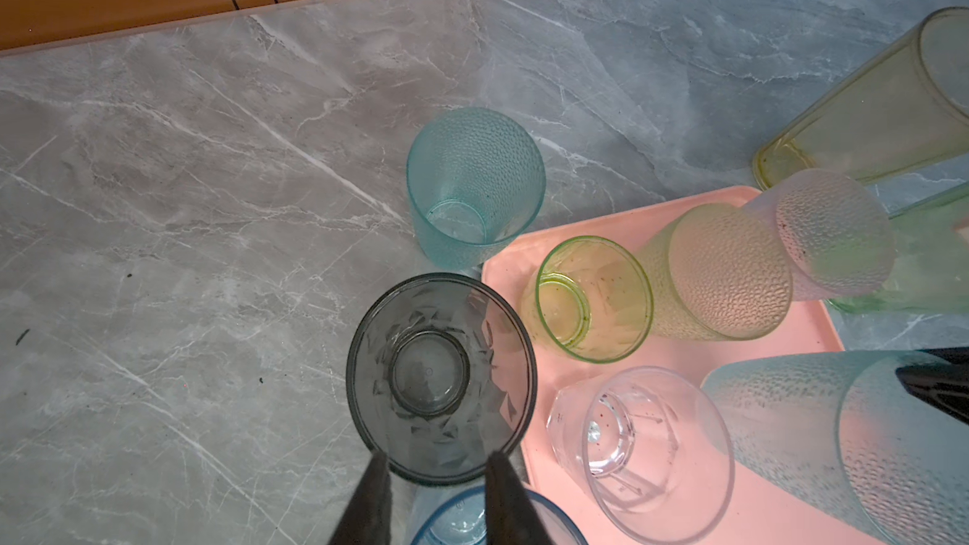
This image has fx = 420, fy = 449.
In the camera view, which side of the pale blue tumbler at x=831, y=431, left or right, faces away from the gripper?
=> right
If the pale blue tumbler were pushed a little toward the right edge of the frame, would it get farther from the centre?
=> yes
